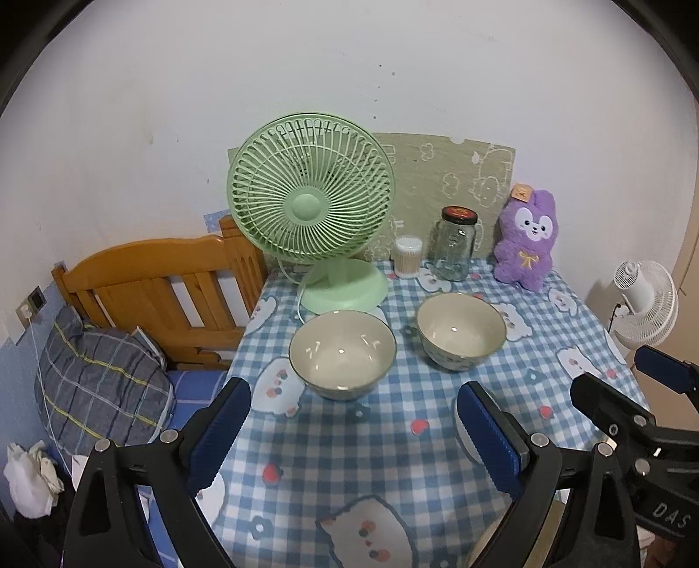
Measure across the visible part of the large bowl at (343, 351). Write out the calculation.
Actual span: about 11.7 cm
Edges: (307, 322), (378, 381)
Span in the image = sqrt((378 - 307)^2 + (381 - 322)^2) = 92 px
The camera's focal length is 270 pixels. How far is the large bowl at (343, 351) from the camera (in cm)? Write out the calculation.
Depth = focal length * actual span / span in the image = 270 * 11.7 / 92 = 34.3 cm
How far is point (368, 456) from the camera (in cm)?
26.7
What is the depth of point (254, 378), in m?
0.358
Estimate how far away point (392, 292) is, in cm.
50.2
